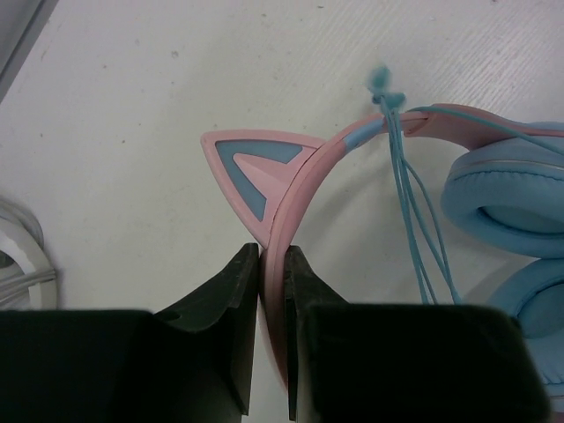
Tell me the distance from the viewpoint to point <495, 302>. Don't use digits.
Twenty centimetres

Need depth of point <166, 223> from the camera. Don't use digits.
Thirty-two centimetres

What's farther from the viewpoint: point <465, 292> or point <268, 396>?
Point <268, 396>

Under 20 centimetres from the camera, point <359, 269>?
No

